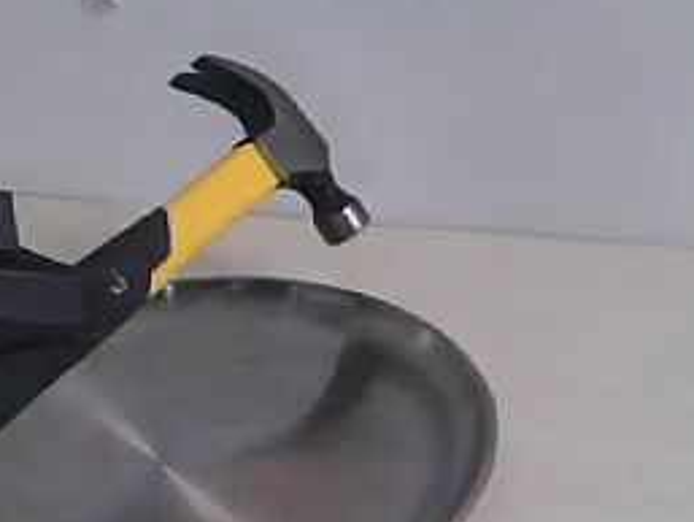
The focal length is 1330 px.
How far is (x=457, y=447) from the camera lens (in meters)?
0.51

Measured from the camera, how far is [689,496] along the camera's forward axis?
49.5 centimetres

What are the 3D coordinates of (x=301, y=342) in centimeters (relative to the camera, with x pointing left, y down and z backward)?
(2.1, 3.7, -60.7)

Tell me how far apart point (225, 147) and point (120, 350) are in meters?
0.17

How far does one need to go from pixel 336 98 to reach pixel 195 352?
0.561ft

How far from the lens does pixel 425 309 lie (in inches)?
25.01

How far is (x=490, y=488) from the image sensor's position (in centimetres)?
50.7

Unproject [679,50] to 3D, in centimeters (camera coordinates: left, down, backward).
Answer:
(-14.6, -9.4, -62.5)

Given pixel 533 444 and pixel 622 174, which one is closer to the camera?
pixel 533 444

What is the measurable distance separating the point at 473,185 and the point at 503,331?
4.38 inches

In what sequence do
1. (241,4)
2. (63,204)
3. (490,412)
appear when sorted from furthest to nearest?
1. (63,204)
2. (241,4)
3. (490,412)

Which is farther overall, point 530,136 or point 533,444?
point 530,136

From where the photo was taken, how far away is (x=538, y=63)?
25.67 inches

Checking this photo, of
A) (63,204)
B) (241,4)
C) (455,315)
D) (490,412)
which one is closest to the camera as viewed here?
(490,412)

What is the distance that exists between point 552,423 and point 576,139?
0.574ft

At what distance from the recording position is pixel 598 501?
495 mm

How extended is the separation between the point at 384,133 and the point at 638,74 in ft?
0.43

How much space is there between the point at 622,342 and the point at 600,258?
79 millimetres

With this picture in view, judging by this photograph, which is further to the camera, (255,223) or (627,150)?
(255,223)

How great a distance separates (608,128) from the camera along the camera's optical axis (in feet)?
2.15

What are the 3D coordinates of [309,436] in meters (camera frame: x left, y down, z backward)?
(0.015, 0.071, -0.542)

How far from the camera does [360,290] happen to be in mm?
658

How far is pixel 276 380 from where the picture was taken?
22.93 inches
